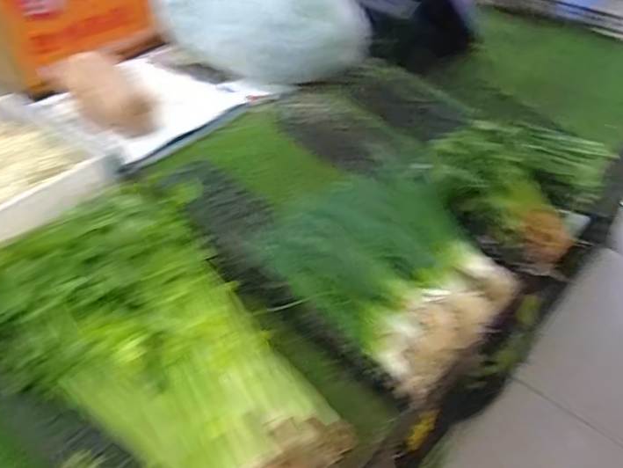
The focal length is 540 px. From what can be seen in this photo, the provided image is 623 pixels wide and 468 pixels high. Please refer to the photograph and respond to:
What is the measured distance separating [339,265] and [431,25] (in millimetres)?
774

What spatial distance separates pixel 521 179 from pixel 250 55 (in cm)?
77.4

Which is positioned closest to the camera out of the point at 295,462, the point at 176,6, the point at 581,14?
the point at 295,462

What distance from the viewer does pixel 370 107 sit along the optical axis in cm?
138.4

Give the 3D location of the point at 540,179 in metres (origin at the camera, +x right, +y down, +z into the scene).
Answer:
(0.490, -0.117, 1.163)

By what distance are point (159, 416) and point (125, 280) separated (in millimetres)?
246

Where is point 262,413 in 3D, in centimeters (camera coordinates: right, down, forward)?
(-7.5, 27.1, 82.3)

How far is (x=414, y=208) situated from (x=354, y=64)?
19.40 inches

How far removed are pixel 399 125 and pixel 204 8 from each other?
61.6 centimetres

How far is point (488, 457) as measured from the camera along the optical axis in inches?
64.19

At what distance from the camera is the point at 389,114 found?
54.04 inches

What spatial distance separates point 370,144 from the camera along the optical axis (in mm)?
1235

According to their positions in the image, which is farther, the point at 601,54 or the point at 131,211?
the point at 601,54

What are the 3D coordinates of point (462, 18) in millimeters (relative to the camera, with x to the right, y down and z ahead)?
(379, -538, 1364)

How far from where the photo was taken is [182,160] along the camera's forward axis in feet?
3.984

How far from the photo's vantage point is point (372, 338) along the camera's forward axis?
36.13 inches

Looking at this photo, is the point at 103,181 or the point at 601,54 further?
the point at 601,54

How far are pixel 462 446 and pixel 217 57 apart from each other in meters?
1.345

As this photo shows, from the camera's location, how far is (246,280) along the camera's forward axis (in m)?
1.014

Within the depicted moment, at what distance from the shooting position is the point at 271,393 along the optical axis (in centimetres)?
84.9

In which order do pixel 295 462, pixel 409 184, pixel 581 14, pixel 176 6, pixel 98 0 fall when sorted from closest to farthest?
1. pixel 295 462
2. pixel 409 184
3. pixel 176 6
4. pixel 581 14
5. pixel 98 0

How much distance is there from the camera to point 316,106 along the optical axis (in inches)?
54.06

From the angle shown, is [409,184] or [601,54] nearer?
[409,184]
